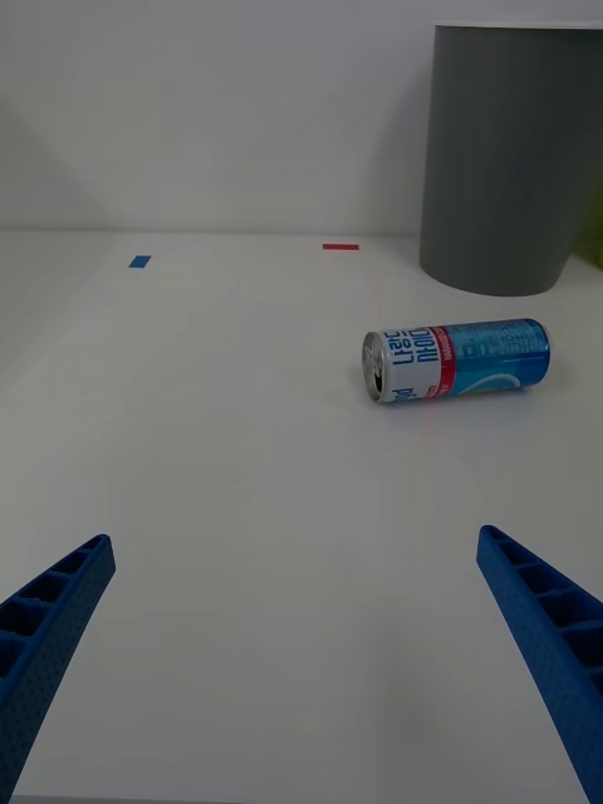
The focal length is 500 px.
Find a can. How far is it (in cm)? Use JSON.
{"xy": [455, 359], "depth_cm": 34.9}
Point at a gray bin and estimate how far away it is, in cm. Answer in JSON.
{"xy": [515, 158], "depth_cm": 43.0}
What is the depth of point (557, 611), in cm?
10.9
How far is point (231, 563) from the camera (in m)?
0.264
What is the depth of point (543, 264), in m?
0.499
